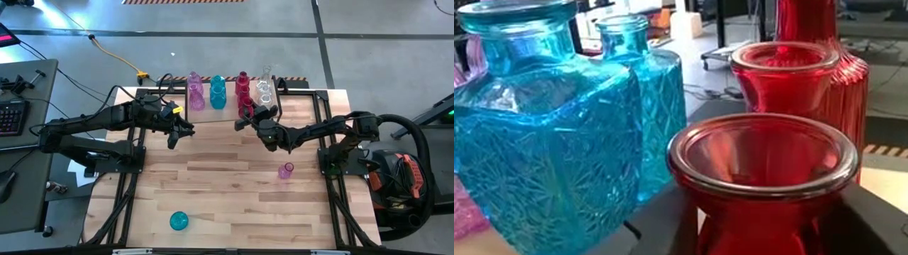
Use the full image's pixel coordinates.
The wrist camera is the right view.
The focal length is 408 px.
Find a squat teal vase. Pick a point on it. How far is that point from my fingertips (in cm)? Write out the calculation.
Where the fingertips would meet: pixel (759, 188), depth ≈ 10.9 cm
Squat teal vase: pixel (542, 145), depth ≈ 15.5 cm
Forward = object depth - fingertip depth = 15.5 - 10.9 = 4.6 cm
Right of the fingertips ≈ -7.8 cm
Down from the fingertips ≈ -0.8 cm
Distance = sqrt(forward^2 + right^2 + down^2) = sqrt(4.6^2 + (-7.8)^2 + (-0.8)^2) = 9.1 cm
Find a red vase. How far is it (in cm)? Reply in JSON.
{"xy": [762, 224], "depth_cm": 8.4}
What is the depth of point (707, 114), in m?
2.807
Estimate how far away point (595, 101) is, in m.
0.172
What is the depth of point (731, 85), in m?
3.301
